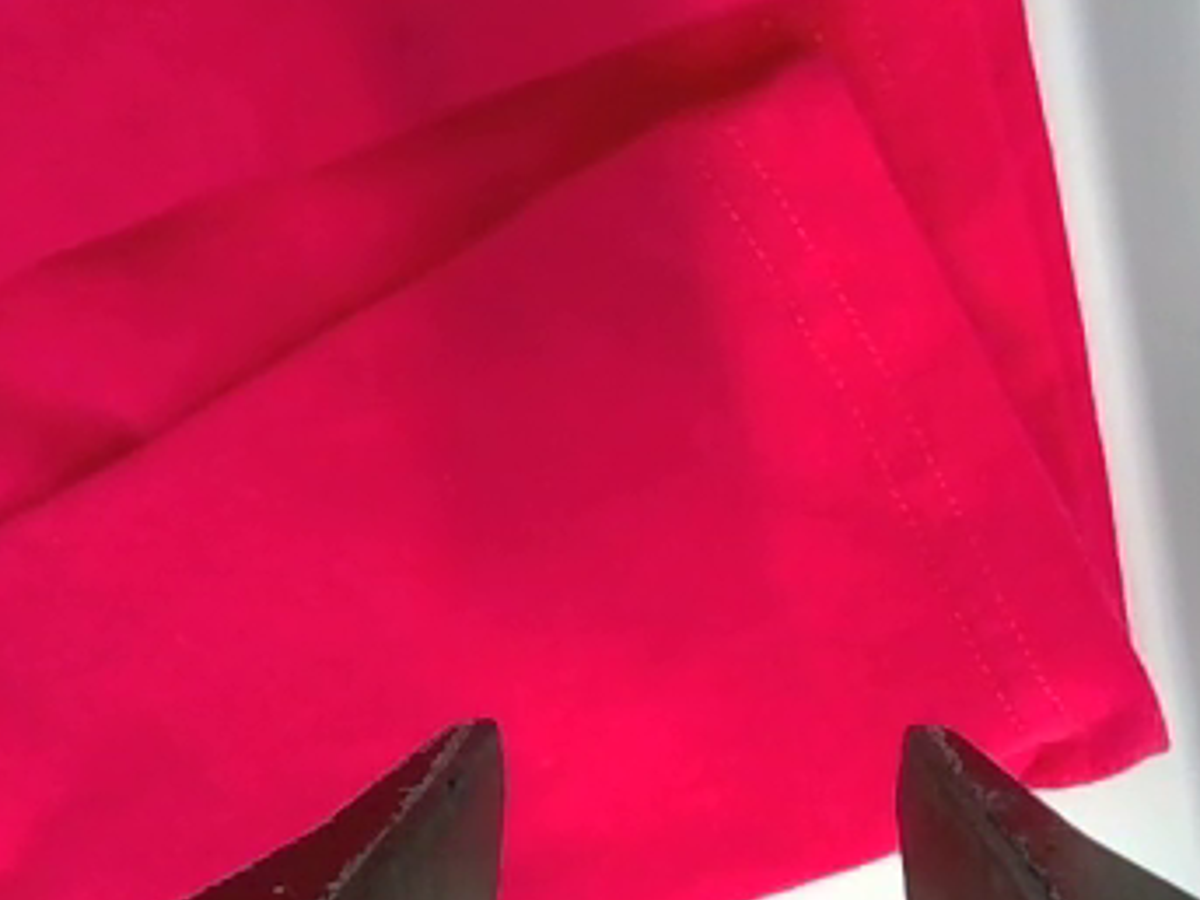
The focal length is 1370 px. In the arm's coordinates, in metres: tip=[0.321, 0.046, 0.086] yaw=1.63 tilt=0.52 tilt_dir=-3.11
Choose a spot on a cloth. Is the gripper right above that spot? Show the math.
Cloth: at (267, 260)
Spot straight below the gripper: (694, 557)
Gap right in the image ≈ -0.058 m
Gap up in the image ≈ 0.045 m
Image right, in the arm's axes = (cos(yaw), sin(yaw)) = (cos(1.63), sin(1.63)) = (-0.059, 0.998)
Image up, in the arm's axes = (-sin(yaw), cos(yaw)) = (-0.998, -0.059)
Move = gap right * image right + gap up * image up = -0.058 * (-0.059, 0.998) + 0.045 * (-0.998, -0.059) = (-0.041, -0.061) m
Target = tip + move = (0.321, 0.046) + (-0.041, -0.061) = (0.280, -0.015) m
Length of the move = sqrt((-0.041)^2 + (-0.061)^2) = 0.073 m
Lined up (within 0.02 m)? 0.073 >= 0.02, so no
